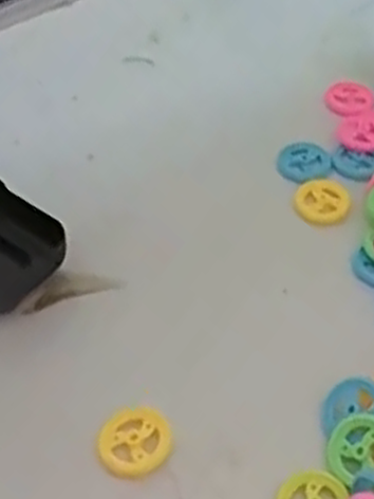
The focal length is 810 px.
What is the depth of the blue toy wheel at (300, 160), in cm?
46.1
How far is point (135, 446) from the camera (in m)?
0.33
